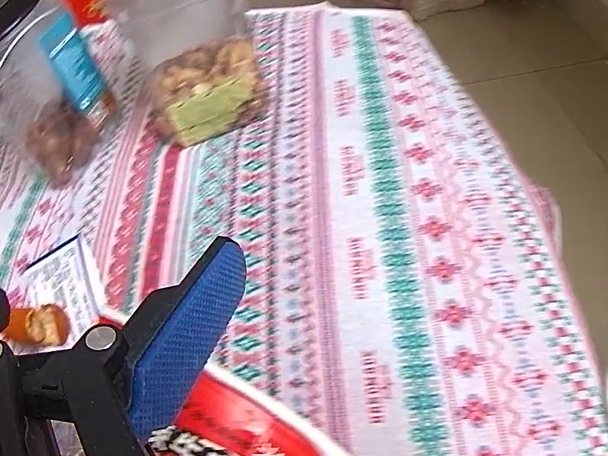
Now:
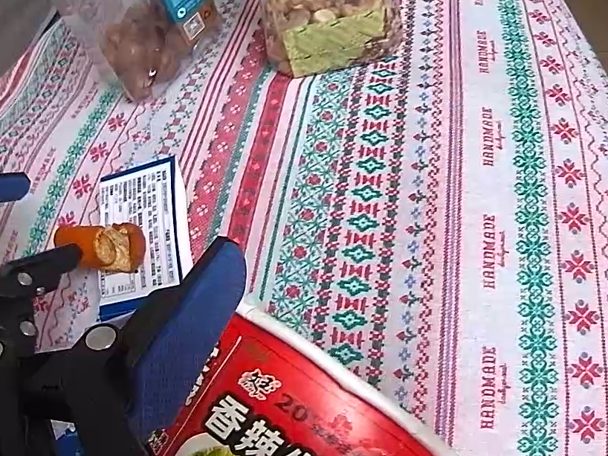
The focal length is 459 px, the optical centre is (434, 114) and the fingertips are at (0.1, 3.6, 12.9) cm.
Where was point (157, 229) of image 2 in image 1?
[77, 295]
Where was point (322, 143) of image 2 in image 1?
[210, 199]
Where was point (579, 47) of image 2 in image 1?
[436, 77]
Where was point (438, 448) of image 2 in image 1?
[326, 441]
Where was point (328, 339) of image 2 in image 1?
[230, 362]
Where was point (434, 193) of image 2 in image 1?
[306, 226]
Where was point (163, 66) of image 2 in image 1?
[77, 152]
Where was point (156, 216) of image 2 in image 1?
[74, 285]
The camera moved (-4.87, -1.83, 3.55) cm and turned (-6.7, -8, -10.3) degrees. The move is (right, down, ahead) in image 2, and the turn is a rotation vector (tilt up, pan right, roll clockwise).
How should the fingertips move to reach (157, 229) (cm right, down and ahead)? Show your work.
Same point in image 1: (77, 295)
Lens distortion: too large to triangulate
Depth by eye ≈ 20.8 cm
Right of the camera ≈ -14.9 cm
Down from the camera ≈ 6.2 cm
Offset = (right, down, depth) - fingertips = (-14.9, 6.2, 20.8) - (0.1, 3.6, 12.9) = (-15.0, 2.6, 7.9) cm
Between the fingers? no
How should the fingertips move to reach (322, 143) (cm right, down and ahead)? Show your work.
Same point in image 1: (210, 199)
Lens distortion: too large to triangulate
Depth by eye ≈ 26.8 cm
Right of the camera ≈ -6.7 cm
Down from the camera ≈ 1.7 cm
Offset = (right, down, depth) - fingertips = (-6.7, 1.7, 26.8) - (0.1, 3.6, 12.9) = (-6.8, -1.9, 13.9) cm
Between the fingers? no
